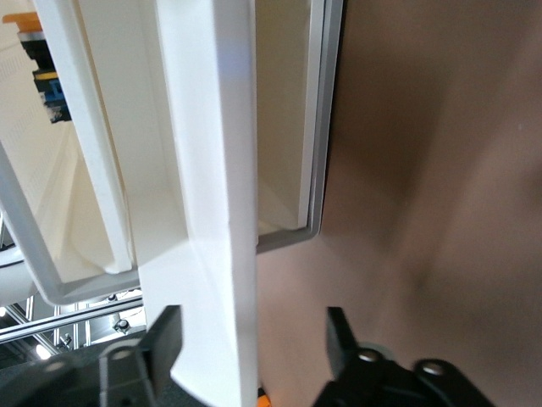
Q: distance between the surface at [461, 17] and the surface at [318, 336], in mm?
Looks like 399 millimeters.
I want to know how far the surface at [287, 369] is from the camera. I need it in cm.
Approximately 62.2 centimeters.
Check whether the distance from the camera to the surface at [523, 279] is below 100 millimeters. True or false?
False.
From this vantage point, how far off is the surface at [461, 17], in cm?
It's about 18.8 centimeters away.
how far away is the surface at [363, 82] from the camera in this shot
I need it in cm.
It's roughly 27.7 centimeters from the lens.
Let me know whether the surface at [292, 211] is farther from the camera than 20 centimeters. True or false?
True.
